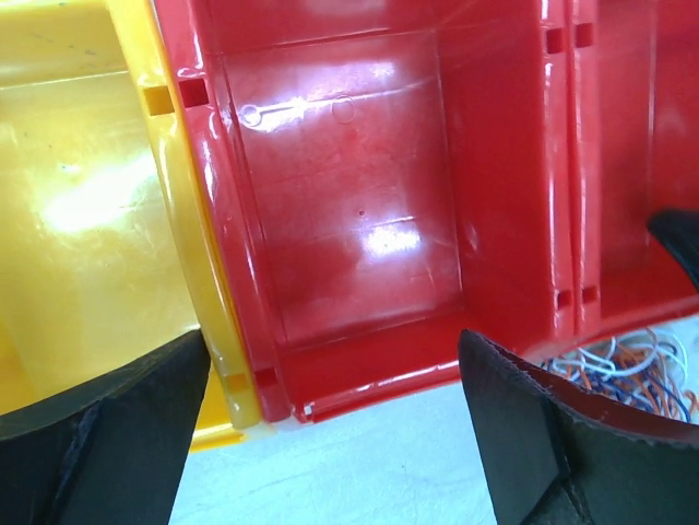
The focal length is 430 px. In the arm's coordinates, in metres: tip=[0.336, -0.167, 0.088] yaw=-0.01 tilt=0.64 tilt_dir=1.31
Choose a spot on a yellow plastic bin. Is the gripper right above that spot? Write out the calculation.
Yellow plastic bin: at (105, 279)
Spot straight below the gripper: (313, 284)
Gap right in the picture ~ -0.097 m
Gap up in the picture ~ 0.007 m
Picture right, in the arm's axes = (cos(yaw), sin(yaw)) = (cos(-0.01), sin(-0.01)) = (1.000, -0.010)
Picture up, in the arm's axes = (-sin(yaw), cos(yaw)) = (0.010, 1.000)
Move = gap right * picture right + gap up * picture up = -0.097 * (1.000, -0.010) + 0.007 * (0.010, 1.000) = (-0.097, 0.008) m
Target = tip + move = (0.336, -0.167) + (-0.097, 0.008) = (0.239, -0.159) m
Distance to move = sqrt((-0.097)**2 + 0.008**2) = 0.097 m
Lined up (within 0.02 m)? 0.097 >= 0.02, so no
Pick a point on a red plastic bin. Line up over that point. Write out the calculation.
Red plastic bin: at (379, 141)
Spot straight below the gripper: (313, 284)
Gap right in the picture ~ 0.032 m
Gap up in the picture ~ 0.069 m
Picture right, in the arm's axes = (cos(yaw), sin(yaw)) = (cos(-0.01), sin(-0.01)) = (1.000, -0.010)
Picture up, in the arm's axes = (-sin(yaw), cos(yaw)) = (0.010, 1.000)
Move = gap right * picture right + gap up * picture up = 0.032 * (1.000, -0.010) + 0.069 * (0.010, 1.000) = (0.033, 0.069) m
Target = tip + move = (0.336, -0.167) + (0.033, 0.069) = (0.369, -0.098) m
Distance to move = sqrt(0.033**2 + 0.069**2) = 0.076 m
Lined up already (within 0.02 m)? 0.076 >= 0.02, so no
